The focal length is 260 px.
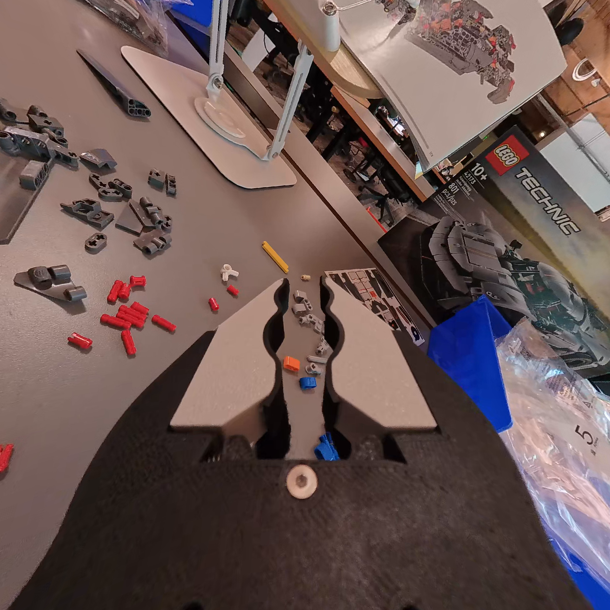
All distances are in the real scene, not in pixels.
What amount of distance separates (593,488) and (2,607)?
43.3 cm

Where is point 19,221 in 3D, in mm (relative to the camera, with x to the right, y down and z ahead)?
(-169, -49, 152)

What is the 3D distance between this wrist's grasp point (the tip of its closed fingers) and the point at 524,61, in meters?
0.327

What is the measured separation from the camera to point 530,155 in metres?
0.371

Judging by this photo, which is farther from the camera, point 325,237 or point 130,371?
point 325,237

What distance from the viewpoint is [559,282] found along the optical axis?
387 millimetres

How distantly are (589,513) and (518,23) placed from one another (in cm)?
47.5

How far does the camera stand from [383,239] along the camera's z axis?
52.7cm

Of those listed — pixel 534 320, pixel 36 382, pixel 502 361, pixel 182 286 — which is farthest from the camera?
pixel 534 320

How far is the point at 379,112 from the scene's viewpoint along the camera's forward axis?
3.187m

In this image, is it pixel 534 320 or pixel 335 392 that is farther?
pixel 534 320

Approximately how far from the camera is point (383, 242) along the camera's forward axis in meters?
0.529

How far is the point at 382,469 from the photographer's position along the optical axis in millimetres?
51

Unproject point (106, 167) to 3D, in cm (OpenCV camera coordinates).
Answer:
(-16.4, -11.4, 21.2)

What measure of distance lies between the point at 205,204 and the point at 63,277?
150 millimetres

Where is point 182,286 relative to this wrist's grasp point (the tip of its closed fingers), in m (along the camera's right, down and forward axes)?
(-0.096, 0.000, 0.048)

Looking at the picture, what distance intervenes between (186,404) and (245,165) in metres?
0.358

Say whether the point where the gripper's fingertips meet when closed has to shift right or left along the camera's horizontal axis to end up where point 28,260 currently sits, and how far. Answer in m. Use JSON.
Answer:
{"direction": "left", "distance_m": 0.159}

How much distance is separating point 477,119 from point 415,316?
0.295 metres

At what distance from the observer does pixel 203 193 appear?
27.1cm

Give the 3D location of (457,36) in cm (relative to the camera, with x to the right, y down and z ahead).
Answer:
(14.4, -25.4, 24.2)

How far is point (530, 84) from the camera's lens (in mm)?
255

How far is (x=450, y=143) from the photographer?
0.242m

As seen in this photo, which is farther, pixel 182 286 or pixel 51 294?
pixel 182 286

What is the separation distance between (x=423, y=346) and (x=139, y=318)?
39.6cm

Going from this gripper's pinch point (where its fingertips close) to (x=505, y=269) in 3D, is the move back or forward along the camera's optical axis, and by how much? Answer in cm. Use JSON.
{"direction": "forward", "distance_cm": 26.9}

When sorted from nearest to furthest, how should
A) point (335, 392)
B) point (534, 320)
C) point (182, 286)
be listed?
point (335, 392) < point (182, 286) < point (534, 320)
